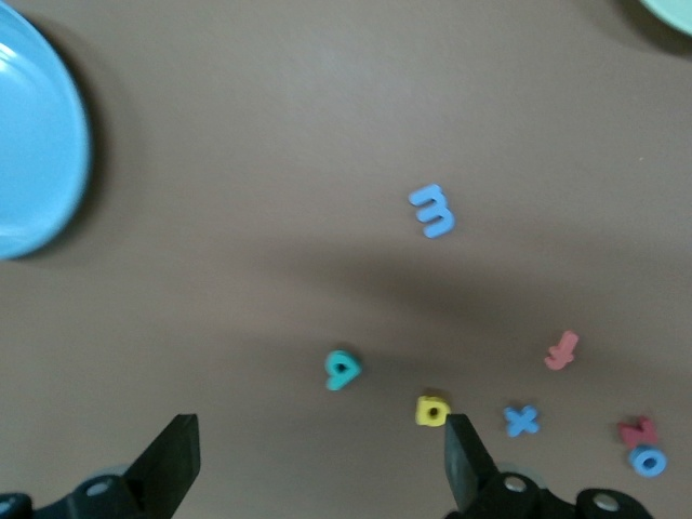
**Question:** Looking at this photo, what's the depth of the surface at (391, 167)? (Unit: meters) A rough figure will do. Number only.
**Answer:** 0.32

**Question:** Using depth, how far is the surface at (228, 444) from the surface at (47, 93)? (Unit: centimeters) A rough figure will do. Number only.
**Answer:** 33

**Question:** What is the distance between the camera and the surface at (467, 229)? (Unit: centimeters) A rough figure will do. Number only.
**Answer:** 32

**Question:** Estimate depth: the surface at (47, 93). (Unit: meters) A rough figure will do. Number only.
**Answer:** 0.32

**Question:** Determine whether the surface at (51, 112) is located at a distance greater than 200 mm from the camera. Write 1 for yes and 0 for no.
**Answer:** 1

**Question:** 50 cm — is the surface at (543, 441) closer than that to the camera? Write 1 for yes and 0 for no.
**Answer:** 1

